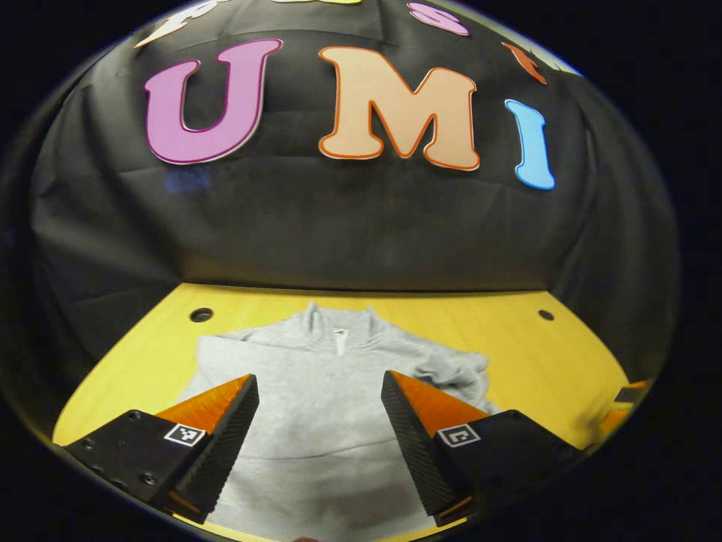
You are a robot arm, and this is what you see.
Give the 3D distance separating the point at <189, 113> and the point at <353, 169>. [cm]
34.5
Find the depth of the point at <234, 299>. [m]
0.462
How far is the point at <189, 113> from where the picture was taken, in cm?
26.3
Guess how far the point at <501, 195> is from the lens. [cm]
42.8
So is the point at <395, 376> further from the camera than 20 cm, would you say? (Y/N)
N
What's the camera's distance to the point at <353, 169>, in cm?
39.1
